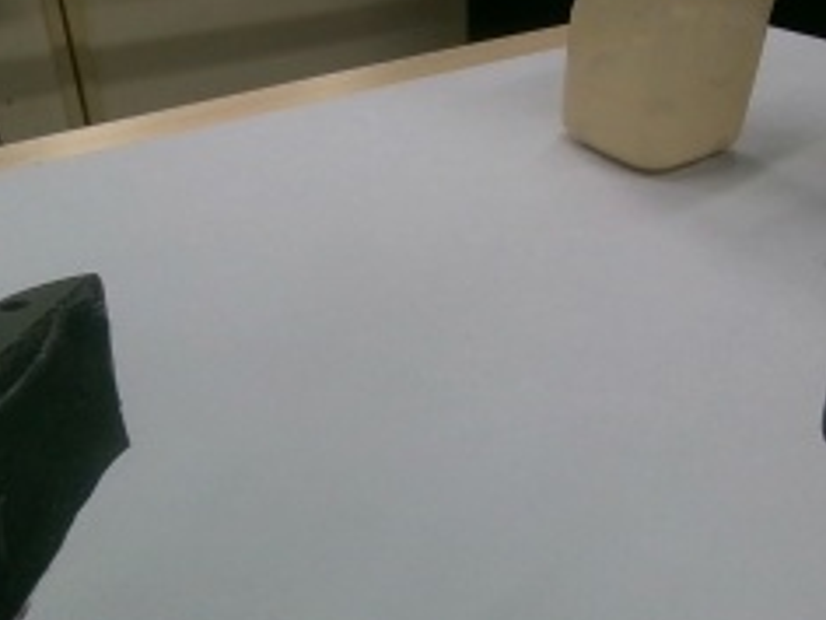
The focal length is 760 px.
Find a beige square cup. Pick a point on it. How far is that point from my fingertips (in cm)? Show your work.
Where the fingertips would meet: at (461, 303), depth ~ 11.4 cm
Beige square cup: at (670, 15), depth ~ 36.1 cm
Forward = object depth - fingertip depth = 36.1 - 11.4 = 24.7 cm
Right of the fingertips ~ 12.1 cm
Down from the fingertips ~ -12.1 cm
Straight-line distance = sqrt(forward**2 + right**2 + down**2) = sqrt(24.7**2 + 12.1**2 + (-12.1)**2) = 30.0 cm
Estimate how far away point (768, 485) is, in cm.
22.7
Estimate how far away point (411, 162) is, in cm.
42.0
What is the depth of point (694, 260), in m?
0.335
